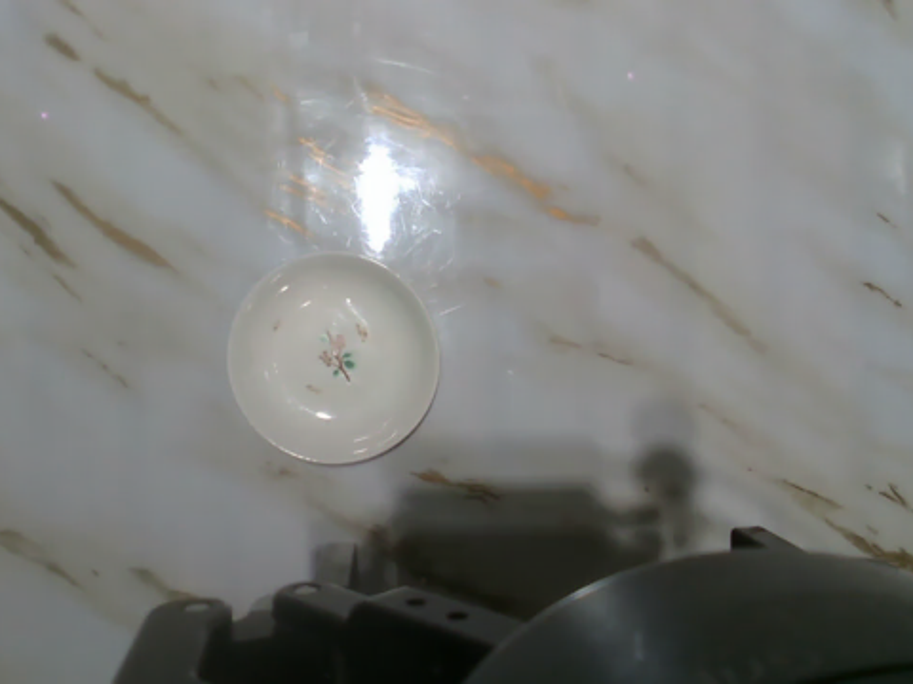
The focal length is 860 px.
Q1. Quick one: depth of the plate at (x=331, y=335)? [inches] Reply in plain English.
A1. The estimated depth of the plate at (x=331, y=335) from the camera is 16.8 inches.

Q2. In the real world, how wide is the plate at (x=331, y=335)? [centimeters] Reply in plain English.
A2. The true width of the plate at (x=331, y=335) is 10.4 centimeters.

